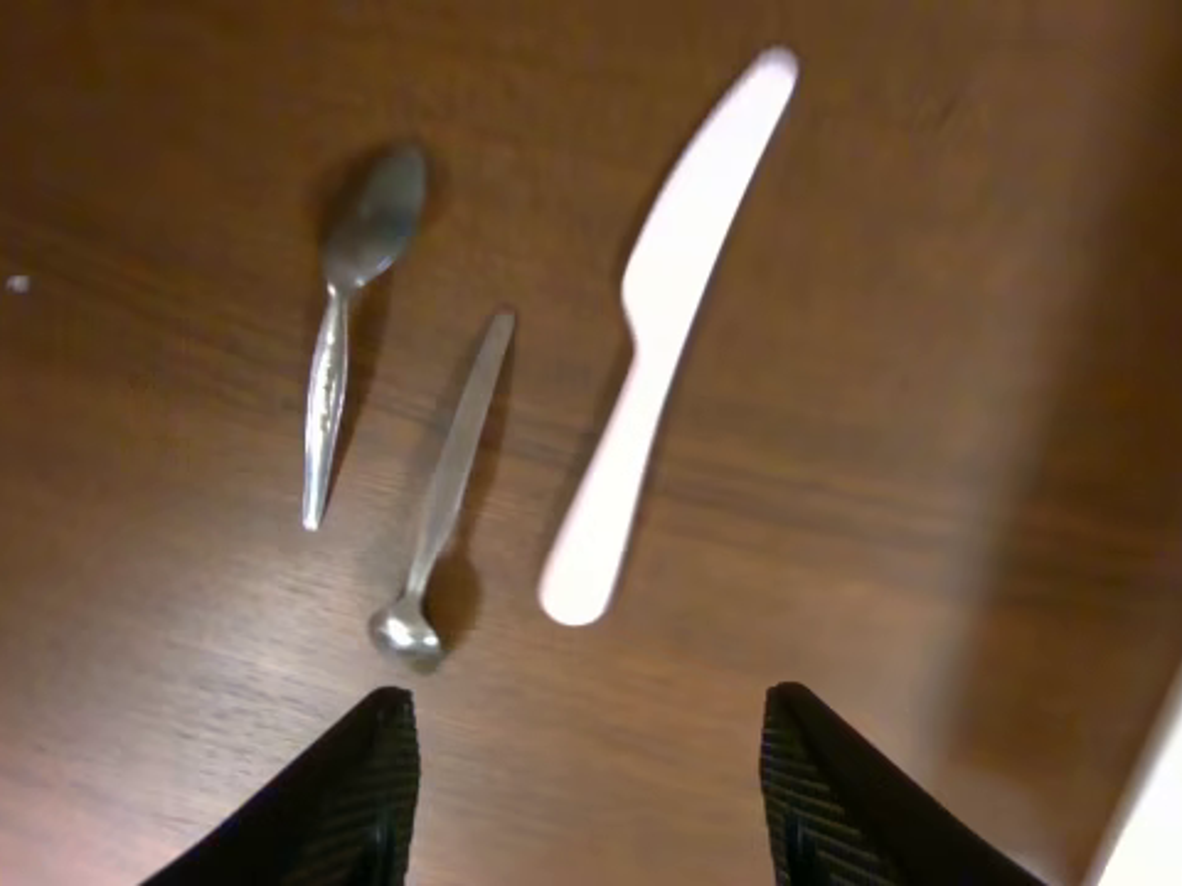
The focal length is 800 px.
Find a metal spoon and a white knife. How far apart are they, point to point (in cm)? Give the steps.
Metal spoon: at (405, 636), depth ≈ 27.7 cm
White knife: at (668, 267), depth ≈ 21.9 cm
Offset in the image plane ≈ 14.4 cm
Depth offset = 27.7 - 21.9 = 5.8 cm
Straight-line distance = √(offset in the image plane² + depth offset²) = √(14.4² + 5.8²) = 15.5 cm
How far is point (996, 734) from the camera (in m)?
0.245
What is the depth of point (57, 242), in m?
0.258
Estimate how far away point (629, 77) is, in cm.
20.8
